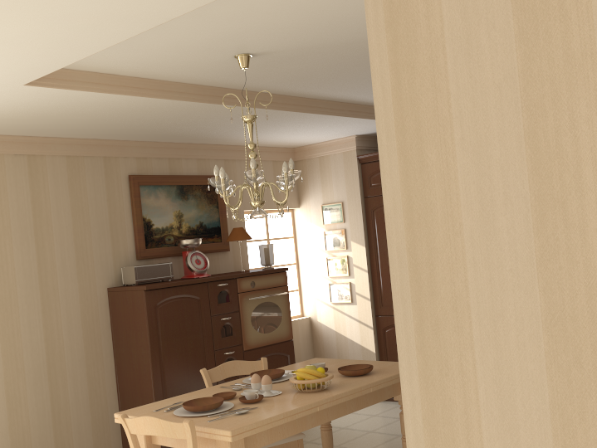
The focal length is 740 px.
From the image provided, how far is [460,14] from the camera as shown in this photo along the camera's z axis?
1538mm

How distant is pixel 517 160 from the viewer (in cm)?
146

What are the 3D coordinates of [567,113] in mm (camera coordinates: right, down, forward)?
(511, -210, 1392)

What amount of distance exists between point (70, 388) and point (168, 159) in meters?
2.03

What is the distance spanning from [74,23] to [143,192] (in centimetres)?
317

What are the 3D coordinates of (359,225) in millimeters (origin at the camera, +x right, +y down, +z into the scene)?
(570, 13, 6903)

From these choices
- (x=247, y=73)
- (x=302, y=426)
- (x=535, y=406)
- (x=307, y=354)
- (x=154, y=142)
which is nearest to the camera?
(x=535, y=406)

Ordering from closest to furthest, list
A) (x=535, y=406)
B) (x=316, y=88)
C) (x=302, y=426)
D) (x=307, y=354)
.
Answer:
(x=535, y=406) → (x=302, y=426) → (x=316, y=88) → (x=307, y=354)

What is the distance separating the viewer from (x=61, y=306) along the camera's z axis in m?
5.43

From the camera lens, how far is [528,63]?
4.73 feet

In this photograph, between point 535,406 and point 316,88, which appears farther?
point 316,88

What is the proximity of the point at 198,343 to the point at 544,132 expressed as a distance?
181 inches

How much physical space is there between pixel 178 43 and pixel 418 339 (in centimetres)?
251

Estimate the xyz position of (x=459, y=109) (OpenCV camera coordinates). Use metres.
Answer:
(0.34, -0.24, 1.55)

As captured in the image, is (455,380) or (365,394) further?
(365,394)

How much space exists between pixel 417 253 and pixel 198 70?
2.94 m

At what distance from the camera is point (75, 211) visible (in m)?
5.58

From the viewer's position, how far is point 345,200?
7.00 meters

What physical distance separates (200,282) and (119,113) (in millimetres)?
1564

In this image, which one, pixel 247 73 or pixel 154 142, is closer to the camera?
pixel 247 73

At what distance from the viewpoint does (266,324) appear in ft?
20.5

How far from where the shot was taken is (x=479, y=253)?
1532mm

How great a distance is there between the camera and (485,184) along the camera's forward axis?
1.52 meters
